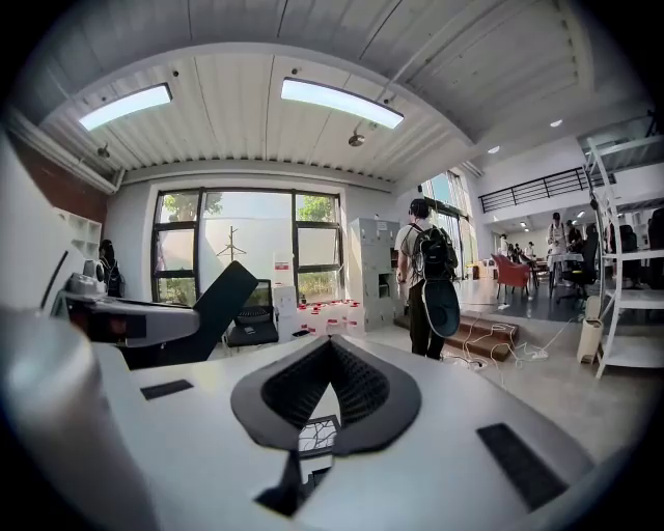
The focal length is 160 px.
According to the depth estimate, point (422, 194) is 12.1 ft from the camera.
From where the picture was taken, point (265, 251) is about 8.3 ft away.
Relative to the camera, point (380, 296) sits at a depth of 7.9 ft.
